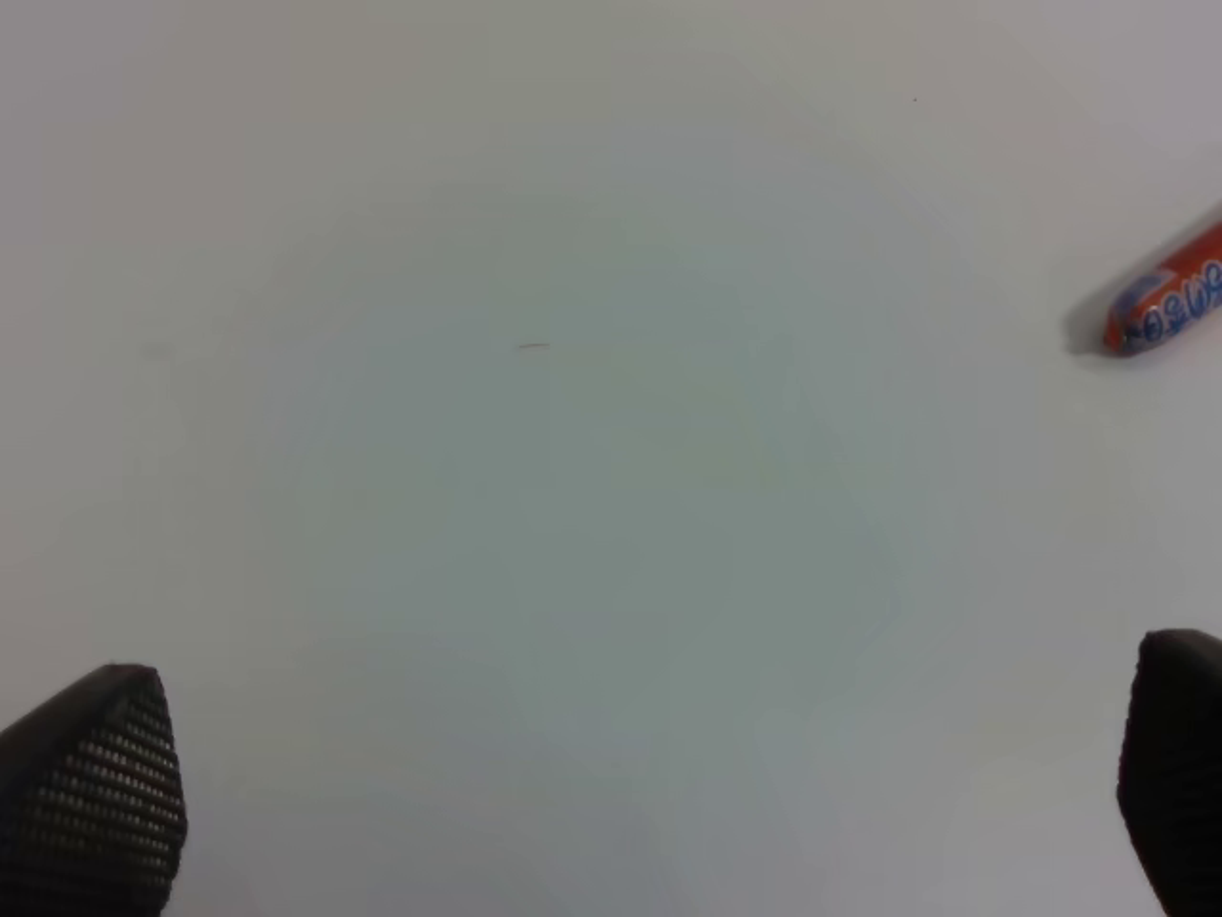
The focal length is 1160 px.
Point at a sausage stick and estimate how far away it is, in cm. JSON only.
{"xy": [1169, 304], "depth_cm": 44.2}
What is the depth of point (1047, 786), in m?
0.367
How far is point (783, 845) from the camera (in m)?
0.354
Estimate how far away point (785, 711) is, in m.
0.377
